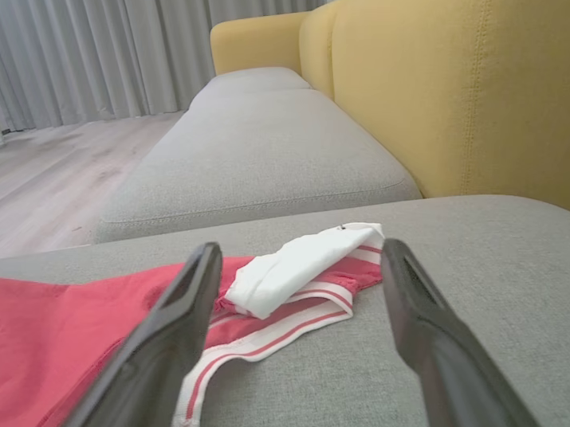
| farther item, point x=60, y=190 vs point x=130, y=146 | Point x=130, y=146 |
| estimated 3D distance, point x=351, y=135 to point x=64, y=199 | 1473 mm |
| point x=71, y=325 depth from viewpoint | 290 mm |
| larger camera distance point x=194, y=125 or point x=351, y=135 | Point x=194, y=125 |
| closer to viewer point x=552, y=63 vs point x=64, y=199 | Point x=552, y=63 |
